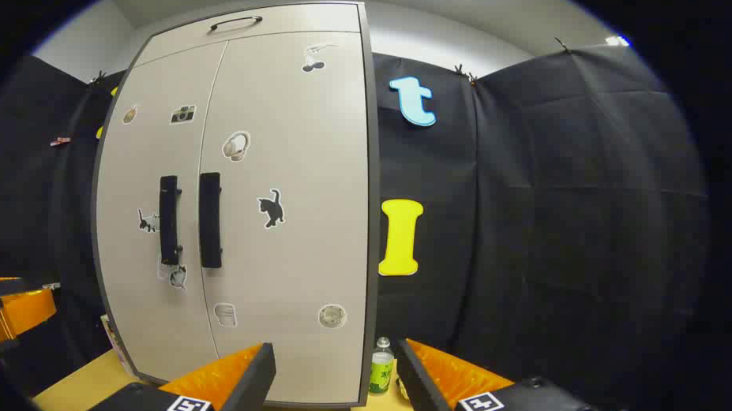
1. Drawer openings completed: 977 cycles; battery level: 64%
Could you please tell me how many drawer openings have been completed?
977 drawer-opening cycles have been completed.
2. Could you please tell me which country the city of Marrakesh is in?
Morocco
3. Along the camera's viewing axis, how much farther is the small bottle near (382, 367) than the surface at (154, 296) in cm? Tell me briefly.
I'd say 21.4 cm.
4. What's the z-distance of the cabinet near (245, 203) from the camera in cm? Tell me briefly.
33.0 cm.
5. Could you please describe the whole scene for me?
A pale refrigerator-like cabinet with two black handles and several stickers on its doors stands in front of black curtains. Two large cut-out letters hang on the dark backdrop beside it, and a small bottle stands below them. Parts of a gripper with orange and black pieces show along the bottom edge.
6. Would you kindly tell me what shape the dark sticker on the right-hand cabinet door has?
The shape of a cat
